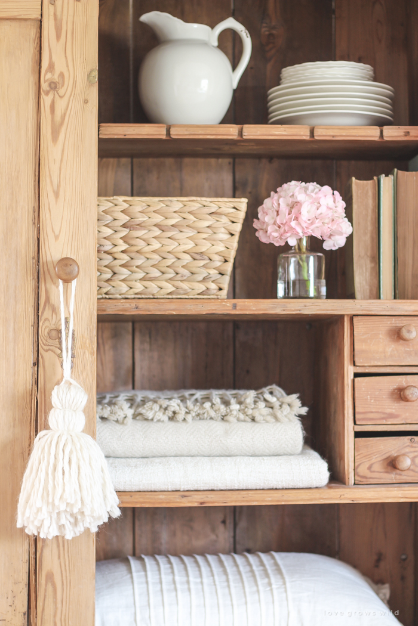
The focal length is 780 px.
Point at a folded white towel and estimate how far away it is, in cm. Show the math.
Pixel: (219, 473)
Edge pixels: (110, 474), (326, 471)
Size in pixels = √((326 − 110)² + (474 − 471)²) = 216 px
Real size ≈ 41.9 cm
Distance from the camera = focal length × real size ÷ size in pixels = 780 × 41.9 ÷ 216 = 151.3 cm
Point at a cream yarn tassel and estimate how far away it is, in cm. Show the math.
Pixel: (66, 464)
Edge pixels: (64, 535), (74, 282)
Size in pixels = √((74 − 64)² + (535 − 282)²) = 253 px
Real size ≈ 44.4 cm
Distance from the camera = focal length × real size ÷ size in pixels = 780 × 44.4 ÷ 253 = 136.9 cm
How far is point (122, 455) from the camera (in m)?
1.546
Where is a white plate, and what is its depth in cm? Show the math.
Pixel: (332, 83)
Edge pixels: (267, 92), (392, 87)
Size in pixels = √((392 − 267)² + (92 − 87)²) = 125 px
Real size ≈ 26.7 cm
Distance from the camera = focal length × real size ÷ size in pixels = 780 × 26.7 ÷ 125 = 166.6 cm
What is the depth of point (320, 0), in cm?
186.4
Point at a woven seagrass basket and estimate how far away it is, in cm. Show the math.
Pixel: (167, 246)
Edge pixels: (97, 254), (237, 238)
Size in pixels = √((237 − 97)² + (254 − 238)²) = 141 px
Real size ≈ 27.5 cm
Distance from the camera = focal length × real size ÷ size in pixels = 780 × 27.5 ÷ 141 = 152.1 cm
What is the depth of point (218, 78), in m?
1.613
